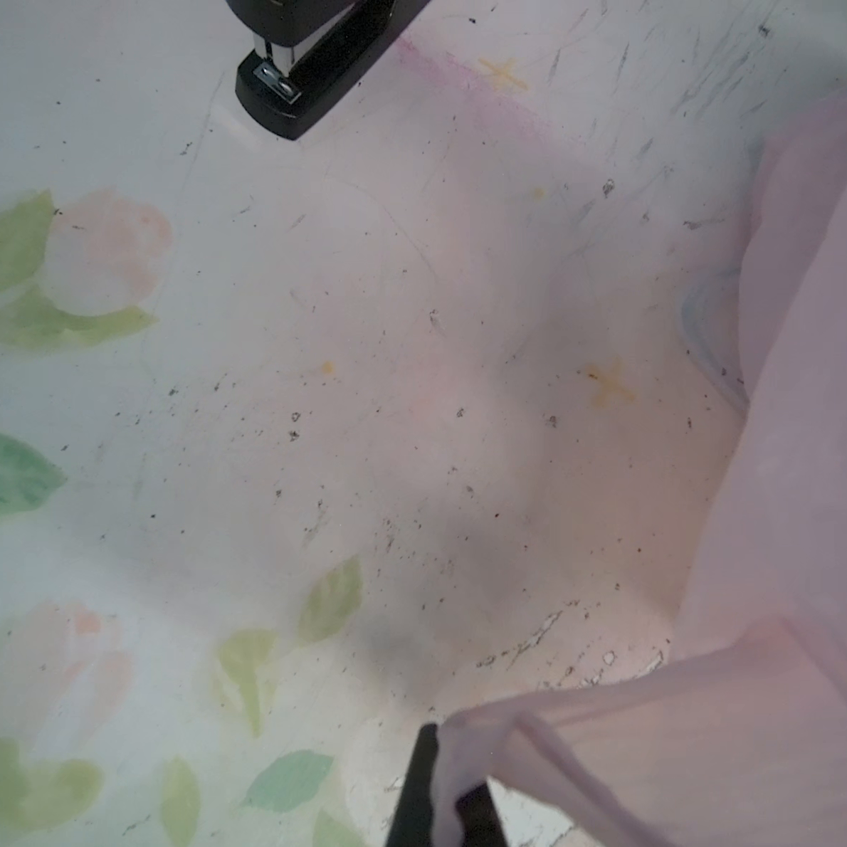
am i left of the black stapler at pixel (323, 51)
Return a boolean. False
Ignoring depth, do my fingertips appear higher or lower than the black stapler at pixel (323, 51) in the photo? In the photo, the fingertips appear lower than the black stapler at pixel (323, 51).
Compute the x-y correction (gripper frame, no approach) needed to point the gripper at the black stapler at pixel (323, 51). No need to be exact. It's 4 cm left and 14 cm up.
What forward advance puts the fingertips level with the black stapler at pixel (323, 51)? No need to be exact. About 17 cm along the axis.
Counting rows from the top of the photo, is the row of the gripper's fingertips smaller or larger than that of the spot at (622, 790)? The row number is smaller for the gripper's fingertips.
